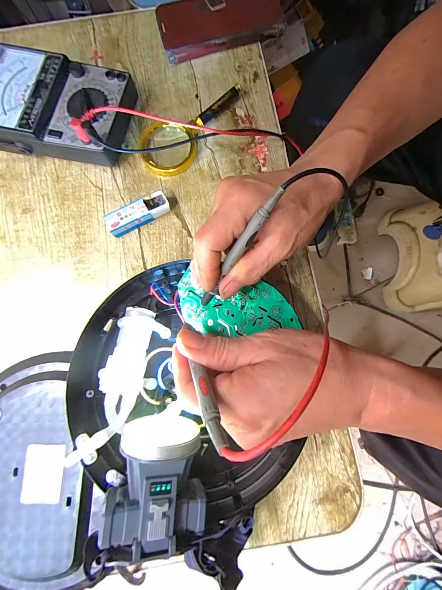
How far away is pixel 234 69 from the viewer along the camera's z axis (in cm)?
35.3

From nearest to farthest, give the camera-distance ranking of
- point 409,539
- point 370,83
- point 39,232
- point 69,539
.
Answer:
point 370,83 < point 69,539 < point 39,232 < point 409,539

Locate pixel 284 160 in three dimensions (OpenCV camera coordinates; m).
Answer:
(0.079, -0.168, 0.332)

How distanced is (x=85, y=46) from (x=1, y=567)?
0.596 m

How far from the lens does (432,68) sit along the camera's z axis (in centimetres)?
22.3

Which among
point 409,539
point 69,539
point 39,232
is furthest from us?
point 409,539

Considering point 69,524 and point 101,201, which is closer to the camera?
point 69,524

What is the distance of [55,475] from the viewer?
28.0 centimetres

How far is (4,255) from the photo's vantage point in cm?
33.3

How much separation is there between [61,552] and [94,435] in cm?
12.1

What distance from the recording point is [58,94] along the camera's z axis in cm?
31.3

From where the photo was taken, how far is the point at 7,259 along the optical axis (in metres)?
0.332

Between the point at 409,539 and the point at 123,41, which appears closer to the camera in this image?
the point at 123,41

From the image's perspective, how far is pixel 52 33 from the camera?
372 mm

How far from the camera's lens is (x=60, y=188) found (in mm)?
341

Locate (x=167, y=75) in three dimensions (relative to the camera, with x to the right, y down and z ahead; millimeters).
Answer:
(-71, -295, 357)

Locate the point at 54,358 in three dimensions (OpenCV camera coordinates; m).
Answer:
(-0.173, 0.065, 0.302)

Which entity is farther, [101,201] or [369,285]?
[369,285]

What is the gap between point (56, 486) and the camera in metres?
0.279

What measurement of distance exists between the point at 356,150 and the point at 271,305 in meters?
0.153

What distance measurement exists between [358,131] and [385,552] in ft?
3.046

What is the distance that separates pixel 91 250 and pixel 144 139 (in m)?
0.154

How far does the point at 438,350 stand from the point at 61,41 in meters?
1.029
